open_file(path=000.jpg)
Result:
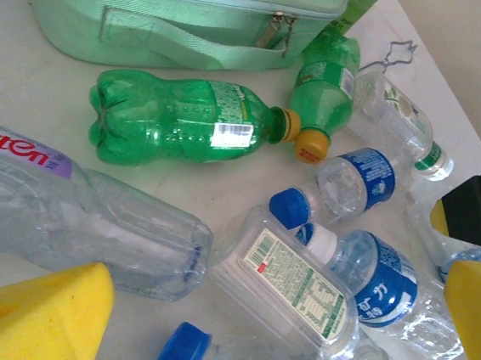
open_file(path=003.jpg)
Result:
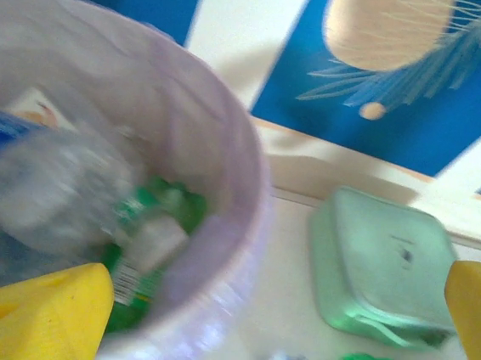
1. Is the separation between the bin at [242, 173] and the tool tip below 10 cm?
no
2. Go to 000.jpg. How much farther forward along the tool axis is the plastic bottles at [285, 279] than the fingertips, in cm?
7.8 cm
